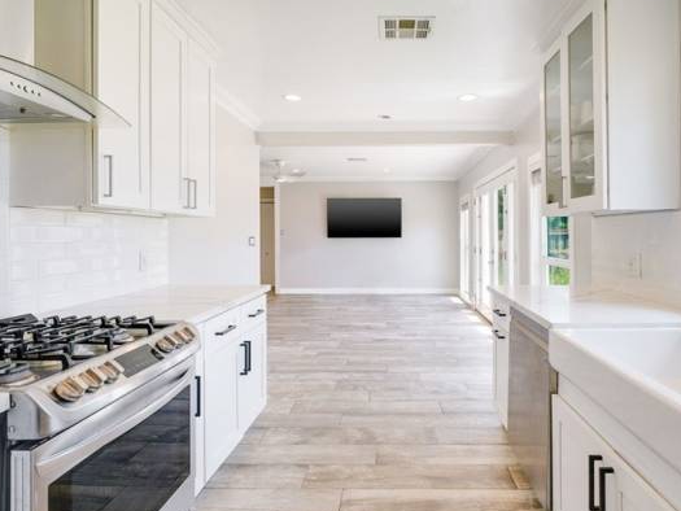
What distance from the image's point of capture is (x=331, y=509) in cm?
208

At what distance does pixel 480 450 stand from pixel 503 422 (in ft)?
0.74

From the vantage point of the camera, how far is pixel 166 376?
5.30 ft

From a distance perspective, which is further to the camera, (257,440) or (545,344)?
(257,440)

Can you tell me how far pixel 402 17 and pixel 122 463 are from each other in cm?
241

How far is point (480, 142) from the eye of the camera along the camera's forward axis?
4863 mm

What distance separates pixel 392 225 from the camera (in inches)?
367

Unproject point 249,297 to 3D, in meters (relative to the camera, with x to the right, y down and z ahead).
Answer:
(-0.50, 0.23, 2.62)

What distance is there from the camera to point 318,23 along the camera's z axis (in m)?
2.58

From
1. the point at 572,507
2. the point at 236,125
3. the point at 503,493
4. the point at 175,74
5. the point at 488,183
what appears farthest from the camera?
the point at 488,183

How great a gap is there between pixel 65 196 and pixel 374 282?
310 inches

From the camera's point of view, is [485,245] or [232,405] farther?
[485,245]

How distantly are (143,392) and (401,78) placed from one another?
2855 mm

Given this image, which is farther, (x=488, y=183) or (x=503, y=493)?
(x=488, y=183)

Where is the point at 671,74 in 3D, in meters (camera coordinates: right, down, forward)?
(1.53, -0.83, 1.86)

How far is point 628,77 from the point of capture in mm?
1873

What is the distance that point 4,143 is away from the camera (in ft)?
6.36

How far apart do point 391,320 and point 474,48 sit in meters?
4.27

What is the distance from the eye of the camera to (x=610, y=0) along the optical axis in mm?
1876

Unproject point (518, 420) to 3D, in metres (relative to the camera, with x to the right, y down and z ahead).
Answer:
(0.91, 0.84, 2.20)

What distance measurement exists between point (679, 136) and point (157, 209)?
8.26ft

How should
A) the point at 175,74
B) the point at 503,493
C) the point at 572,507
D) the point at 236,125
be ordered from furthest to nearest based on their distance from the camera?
the point at 236,125 > the point at 175,74 > the point at 503,493 > the point at 572,507

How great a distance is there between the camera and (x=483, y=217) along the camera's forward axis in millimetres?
6961
